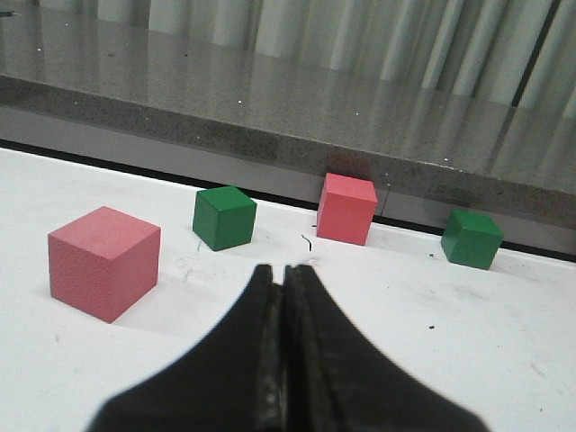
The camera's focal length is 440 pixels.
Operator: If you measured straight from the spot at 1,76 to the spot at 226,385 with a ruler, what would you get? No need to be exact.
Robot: I'd say 626 millimetres.
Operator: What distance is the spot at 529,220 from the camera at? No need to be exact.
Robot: The depth is 573 millimetres.
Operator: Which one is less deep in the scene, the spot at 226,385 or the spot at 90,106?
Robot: The spot at 226,385 is closer.
